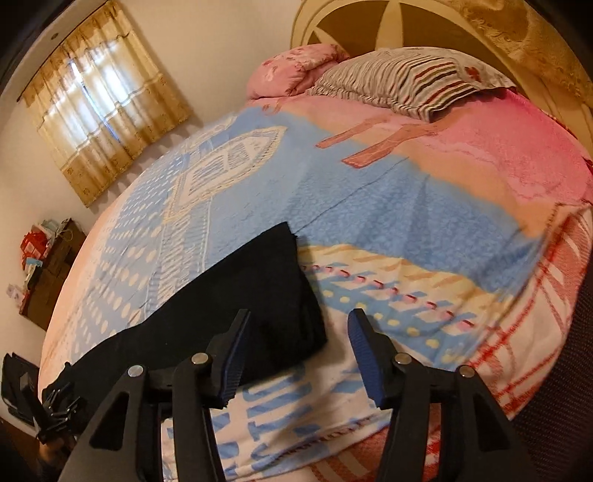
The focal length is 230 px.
**The surface at x=336, y=312 or the surface at x=159, y=119: which one is nearer the camera?
A) the surface at x=159, y=119
B) the surface at x=336, y=312**
B

**The surface at x=268, y=168 or the surface at x=413, y=202: which one is nearer the camera?
A) the surface at x=268, y=168
B) the surface at x=413, y=202**
B

**The surface at x=247, y=372 or the surface at x=373, y=343: which one is nearer the camera?
A) the surface at x=373, y=343
B) the surface at x=247, y=372**
A

**Let me know whether the surface at x=388, y=109 is farther from the camera than 80 centimeters.
A) No
B) Yes**
A

**distance the surface at x=268, y=168 and the surface at x=373, y=343
A) 50 centimeters
B) 36 centimeters**
B

**What is the true 3D distance from the surface at x=159, y=119 to the surface at x=336, y=312?
A) 237 centimeters
B) 88 centimeters
C) 145 centimeters
D) 54 centimeters**
A

**For the log: distance between the surface at x=413, y=202 and the surface at x=247, y=372?
A) 11 centimeters
B) 17 centimeters**
B

